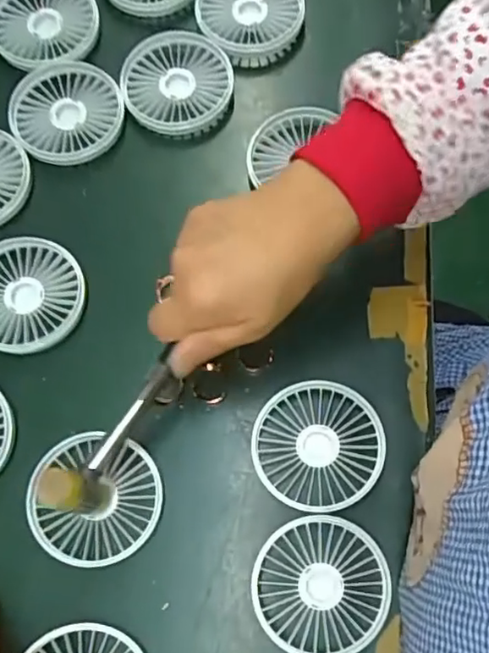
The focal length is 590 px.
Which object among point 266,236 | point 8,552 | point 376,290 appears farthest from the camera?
point 376,290

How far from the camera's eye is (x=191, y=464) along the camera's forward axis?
40.0 centimetres

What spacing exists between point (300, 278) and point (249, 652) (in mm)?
237

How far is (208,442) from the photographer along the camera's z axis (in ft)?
1.338

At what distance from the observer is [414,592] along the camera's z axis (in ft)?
0.943

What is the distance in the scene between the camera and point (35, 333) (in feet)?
1.427

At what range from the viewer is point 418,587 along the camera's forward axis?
0.282 metres

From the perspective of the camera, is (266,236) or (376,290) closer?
(266,236)

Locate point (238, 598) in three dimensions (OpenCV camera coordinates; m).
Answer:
(-0.004, 0.181, 0.367)

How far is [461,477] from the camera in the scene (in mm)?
270

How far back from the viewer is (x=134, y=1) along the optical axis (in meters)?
0.533

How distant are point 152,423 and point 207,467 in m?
0.049

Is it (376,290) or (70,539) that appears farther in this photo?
(376,290)

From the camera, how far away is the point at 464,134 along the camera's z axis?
0.333 meters

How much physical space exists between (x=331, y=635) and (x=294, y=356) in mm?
191

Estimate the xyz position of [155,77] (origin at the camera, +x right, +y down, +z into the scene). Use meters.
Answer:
(-0.068, -0.186, 0.507)

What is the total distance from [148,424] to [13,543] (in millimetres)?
117

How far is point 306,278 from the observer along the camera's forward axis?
35.1 centimetres

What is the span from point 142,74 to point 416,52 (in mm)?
239

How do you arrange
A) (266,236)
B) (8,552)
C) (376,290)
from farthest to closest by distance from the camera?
(376,290), (8,552), (266,236)

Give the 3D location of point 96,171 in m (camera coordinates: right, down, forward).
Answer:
(-0.113, -0.113, 0.491)

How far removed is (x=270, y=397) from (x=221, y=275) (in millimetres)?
109
